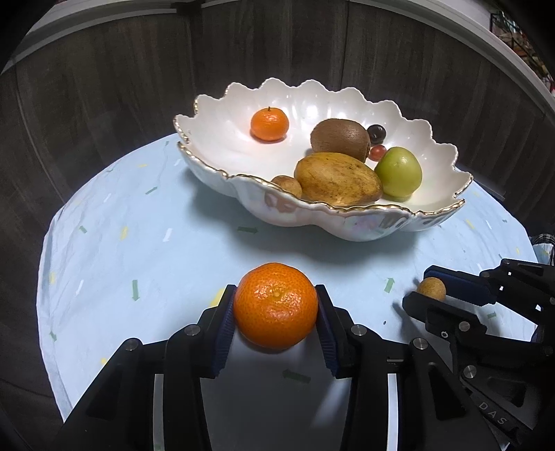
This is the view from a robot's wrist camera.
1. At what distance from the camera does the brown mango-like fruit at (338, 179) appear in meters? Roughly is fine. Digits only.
0.15
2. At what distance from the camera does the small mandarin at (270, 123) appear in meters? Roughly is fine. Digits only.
0.22
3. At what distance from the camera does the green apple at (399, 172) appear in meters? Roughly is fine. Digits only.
0.15
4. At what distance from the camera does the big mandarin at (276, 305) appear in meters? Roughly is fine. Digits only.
0.09
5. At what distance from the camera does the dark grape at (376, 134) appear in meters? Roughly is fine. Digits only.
0.23
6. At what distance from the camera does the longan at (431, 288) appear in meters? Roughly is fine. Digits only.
0.11
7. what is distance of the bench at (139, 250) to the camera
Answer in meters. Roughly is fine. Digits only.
0.15
